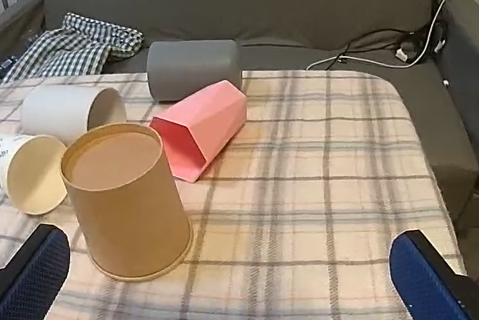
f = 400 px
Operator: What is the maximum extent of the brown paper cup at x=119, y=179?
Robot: ~116 millimetres
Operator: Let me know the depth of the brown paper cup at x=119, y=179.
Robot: ~241 millimetres
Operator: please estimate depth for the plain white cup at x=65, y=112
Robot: ~357 millimetres
